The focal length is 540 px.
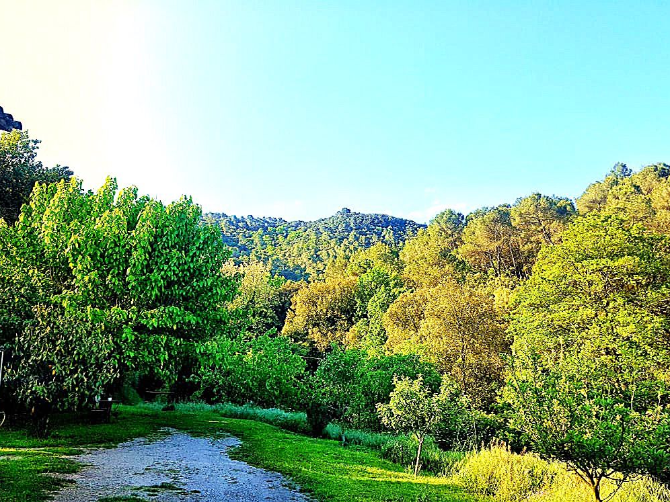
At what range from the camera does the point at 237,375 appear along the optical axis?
22.9m

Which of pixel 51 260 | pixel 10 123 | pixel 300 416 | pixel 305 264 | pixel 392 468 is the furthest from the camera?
pixel 305 264

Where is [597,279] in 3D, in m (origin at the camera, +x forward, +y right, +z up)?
(21.50, 10.13, -1.12)

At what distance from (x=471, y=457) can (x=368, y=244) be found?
51.0 metres

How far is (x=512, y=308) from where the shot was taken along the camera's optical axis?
2481cm

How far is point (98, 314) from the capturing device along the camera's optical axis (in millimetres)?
12987

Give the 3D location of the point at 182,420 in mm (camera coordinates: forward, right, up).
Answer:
(17889, -5074, -5638)

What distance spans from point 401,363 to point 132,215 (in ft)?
34.1

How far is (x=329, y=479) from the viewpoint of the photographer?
9.55 meters

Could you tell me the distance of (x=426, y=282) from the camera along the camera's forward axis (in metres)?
33.7

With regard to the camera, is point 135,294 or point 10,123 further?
point 135,294

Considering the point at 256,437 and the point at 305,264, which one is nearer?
the point at 256,437

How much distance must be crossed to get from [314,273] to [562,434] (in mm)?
45756

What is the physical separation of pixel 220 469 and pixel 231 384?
544 inches

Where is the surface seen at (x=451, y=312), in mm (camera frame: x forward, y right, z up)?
(21642, 4552, -2410)

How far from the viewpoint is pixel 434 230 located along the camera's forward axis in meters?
42.6

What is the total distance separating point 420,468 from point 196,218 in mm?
8908

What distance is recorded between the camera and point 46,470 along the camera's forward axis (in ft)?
27.9

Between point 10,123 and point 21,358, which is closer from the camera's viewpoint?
point 10,123

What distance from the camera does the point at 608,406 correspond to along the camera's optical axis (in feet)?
30.9

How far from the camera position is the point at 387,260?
148 ft

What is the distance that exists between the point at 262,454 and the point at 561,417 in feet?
20.5

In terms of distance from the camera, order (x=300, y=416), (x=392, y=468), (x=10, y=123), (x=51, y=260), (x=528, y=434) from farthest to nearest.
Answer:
(x=300, y=416)
(x=51, y=260)
(x=392, y=468)
(x=528, y=434)
(x=10, y=123)
